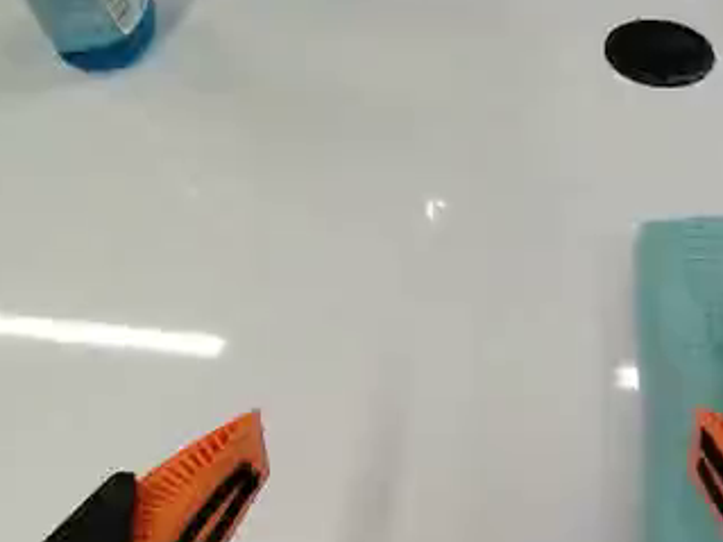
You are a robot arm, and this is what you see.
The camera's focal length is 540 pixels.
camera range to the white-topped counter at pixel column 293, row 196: 38.6 centimetres
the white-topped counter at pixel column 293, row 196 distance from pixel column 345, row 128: 7.3 centimetres
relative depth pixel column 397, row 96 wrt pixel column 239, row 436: 25.9 centimetres
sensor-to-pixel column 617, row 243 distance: 31.8 centimetres
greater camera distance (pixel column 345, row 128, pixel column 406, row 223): pixel column 345, row 128
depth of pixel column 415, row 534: 24.6 centimetres
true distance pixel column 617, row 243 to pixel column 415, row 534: 20.9 centimetres
